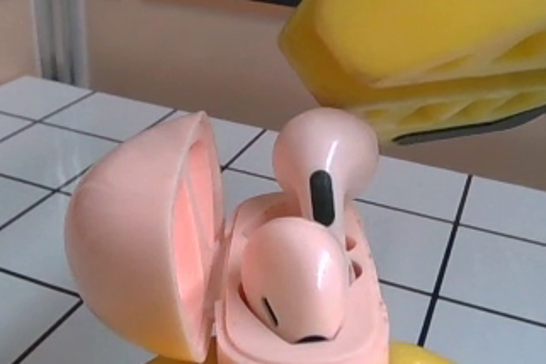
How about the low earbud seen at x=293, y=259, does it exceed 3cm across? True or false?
False.
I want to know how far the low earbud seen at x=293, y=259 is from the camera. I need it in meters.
0.075m.
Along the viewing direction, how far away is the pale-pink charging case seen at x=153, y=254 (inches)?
2.9in.
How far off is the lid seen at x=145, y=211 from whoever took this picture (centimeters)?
7.5cm.
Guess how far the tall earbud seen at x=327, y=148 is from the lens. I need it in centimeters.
9.0cm.
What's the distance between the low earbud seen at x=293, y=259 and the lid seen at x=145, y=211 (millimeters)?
17mm.
